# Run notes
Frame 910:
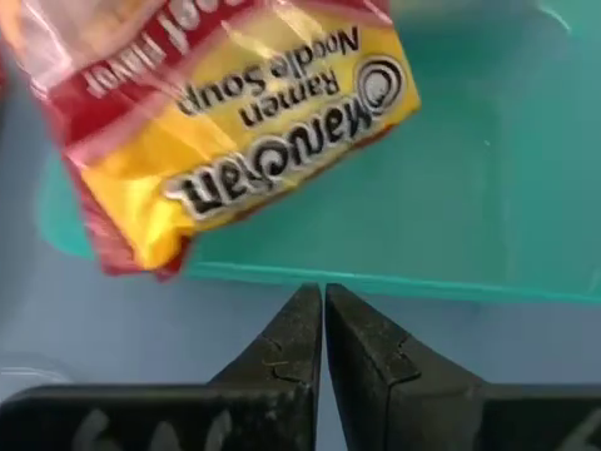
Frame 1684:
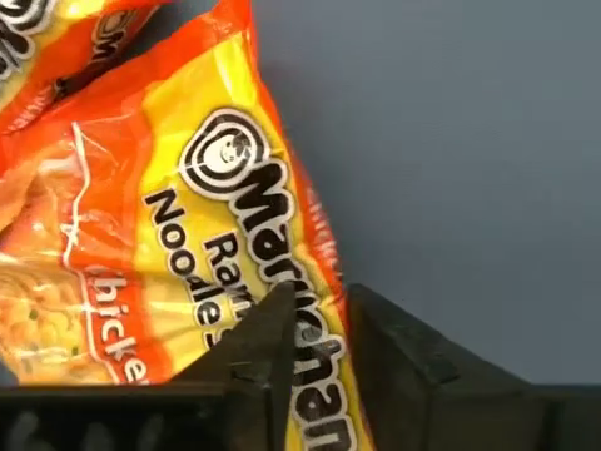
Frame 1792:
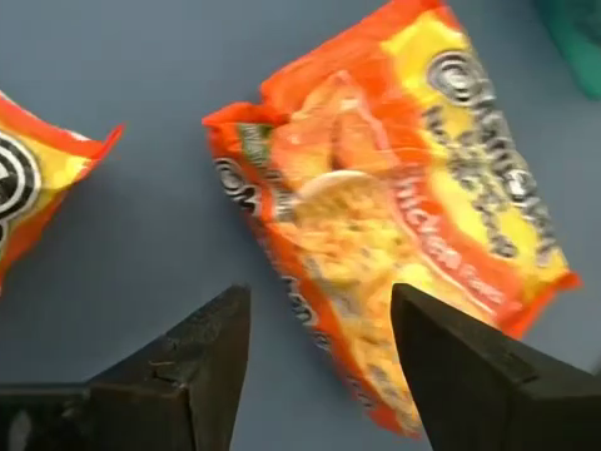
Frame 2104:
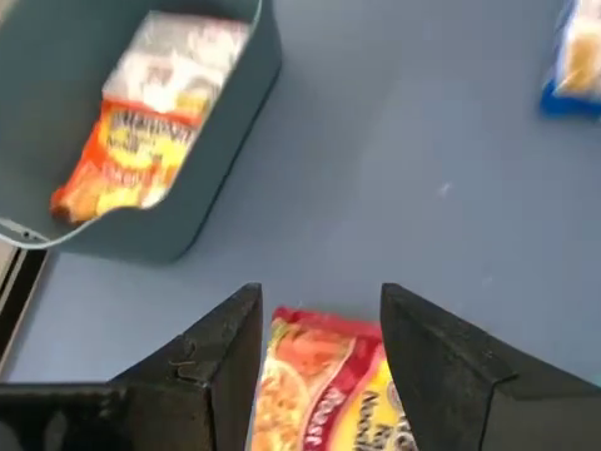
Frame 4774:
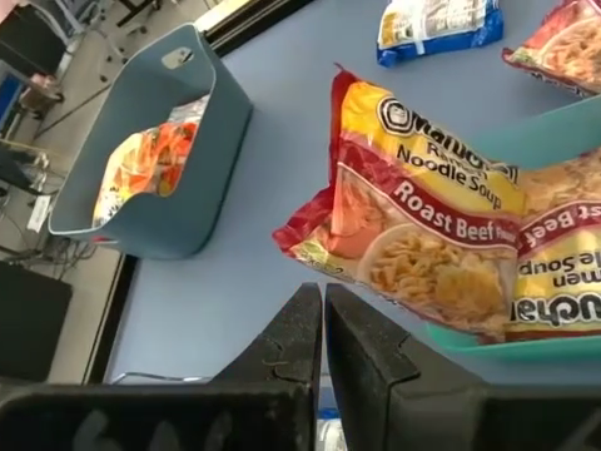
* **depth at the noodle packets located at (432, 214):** 19.6 cm.
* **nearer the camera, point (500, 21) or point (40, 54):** Point (500, 21).
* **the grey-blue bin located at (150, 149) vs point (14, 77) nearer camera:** The grey-blue bin located at (150, 149).
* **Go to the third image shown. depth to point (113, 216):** 13.3 cm.
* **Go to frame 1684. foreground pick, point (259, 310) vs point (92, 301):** Point (259, 310).
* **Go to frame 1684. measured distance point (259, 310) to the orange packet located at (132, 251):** 4.3 cm.
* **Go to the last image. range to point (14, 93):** 424.4 cm.
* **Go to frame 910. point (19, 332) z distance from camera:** 17.1 cm.
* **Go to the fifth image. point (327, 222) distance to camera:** 18.6 cm.
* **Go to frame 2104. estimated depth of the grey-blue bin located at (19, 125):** 32.9 cm.
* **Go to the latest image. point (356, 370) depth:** 7.3 cm.
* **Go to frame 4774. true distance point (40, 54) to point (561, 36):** 571.2 cm.
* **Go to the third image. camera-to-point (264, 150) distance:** 12.3 cm.
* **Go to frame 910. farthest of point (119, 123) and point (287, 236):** Point (287, 236).
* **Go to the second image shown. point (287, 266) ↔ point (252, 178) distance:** 2.2 cm.
